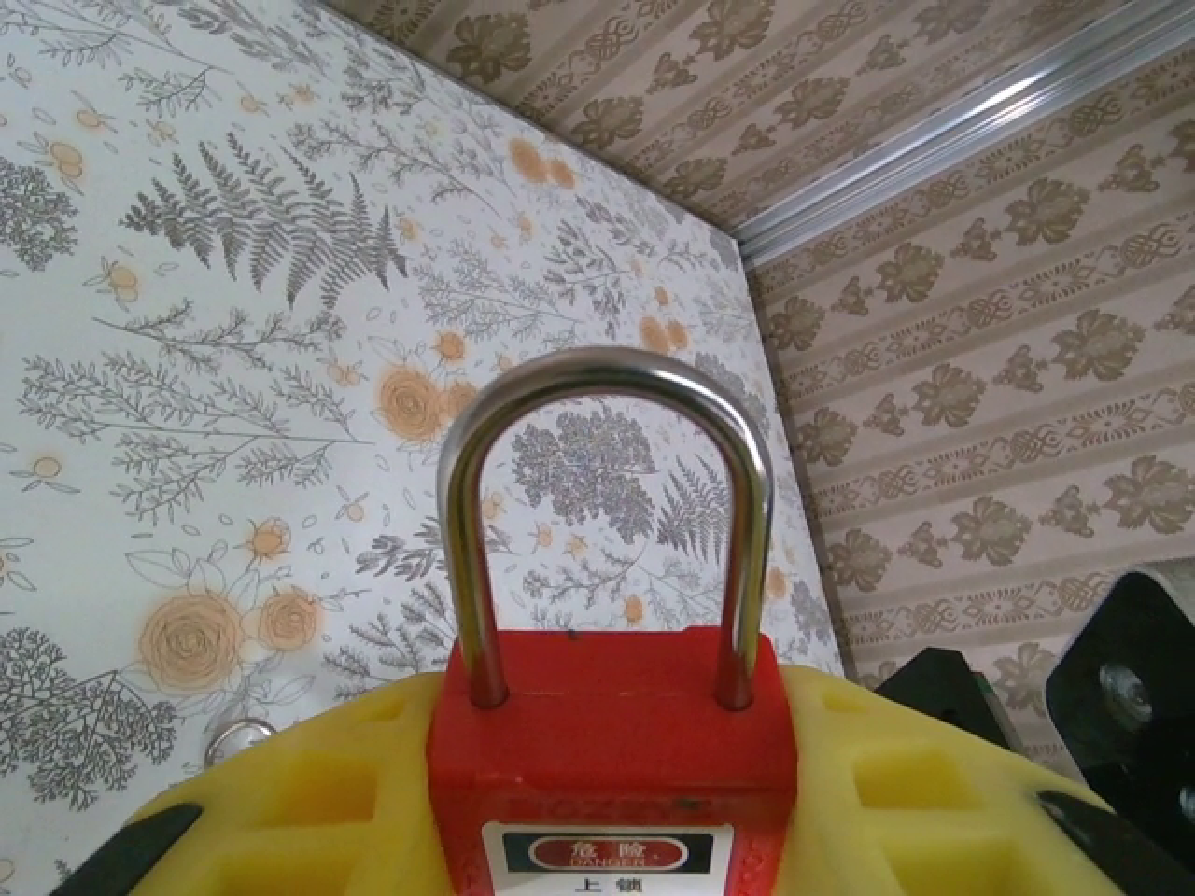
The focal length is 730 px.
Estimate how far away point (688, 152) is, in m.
0.731
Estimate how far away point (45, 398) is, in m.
0.289
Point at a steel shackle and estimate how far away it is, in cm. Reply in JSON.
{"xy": [579, 372], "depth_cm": 6.2}
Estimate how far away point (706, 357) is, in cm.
71.5
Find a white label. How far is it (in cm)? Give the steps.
Pixel: (536, 859)
Edge pixels: (488, 858), (729, 858)
Apparent size = 729 - 488 = 241 px
True size: about 2.6 cm
Depth = focal length * true size / apparent size = 730 * 2.6 / 241 = 7.9 cm
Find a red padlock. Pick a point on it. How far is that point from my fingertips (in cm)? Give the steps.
Where the fingertips would meet: at (617, 715), depth: about 9.4 cm
Red padlock: at (590, 770), depth: about 7.2 cm
Ahead = object depth - fingertip depth = 7.2 - 9.4 = -2.2 cm
Right of the fingertips: about -0.3 cm
Down from the fingertips: about -0.3 cm
Total distance = sqrt(ahead^2 + right^2 + down^2) = sqrt((-2.2)^2 + (-0.3)^2 + (-0.3)^2) = 2.2 cm
